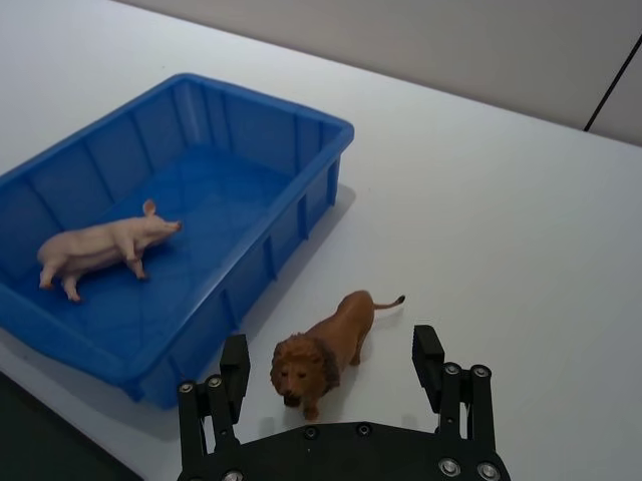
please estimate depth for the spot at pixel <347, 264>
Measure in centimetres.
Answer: 30.8 centimetres
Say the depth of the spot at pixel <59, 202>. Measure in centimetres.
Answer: 28.6 centimetres
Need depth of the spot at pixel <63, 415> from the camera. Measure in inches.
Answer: 9.0 inches
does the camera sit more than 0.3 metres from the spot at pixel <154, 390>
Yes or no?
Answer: no
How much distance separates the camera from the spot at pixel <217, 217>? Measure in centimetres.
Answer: 33.1 centimetres
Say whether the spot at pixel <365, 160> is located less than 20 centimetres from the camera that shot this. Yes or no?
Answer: no
